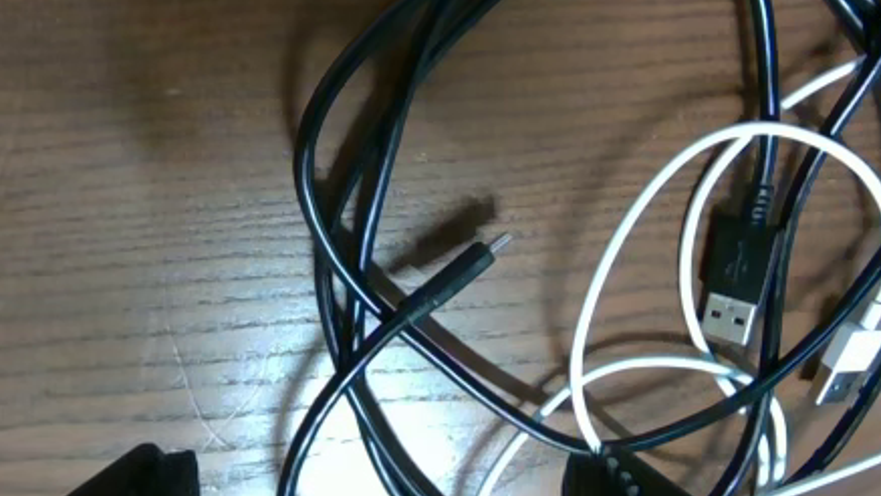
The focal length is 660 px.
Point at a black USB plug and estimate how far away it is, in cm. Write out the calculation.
Location: (744, 240)
Endpoints: (720, 339), (747, 221)
Apparent size = sqrt((747 - 720)^2 + (339 - 221)^2) = 121 px
Real size ≈ 3.4 cm
Depth = focal length * real size / apparent size = 660 * 3.4 / 121 = 18.5 cm
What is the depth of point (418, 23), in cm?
14.9
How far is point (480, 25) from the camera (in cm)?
15.2
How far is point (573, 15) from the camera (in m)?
0.155
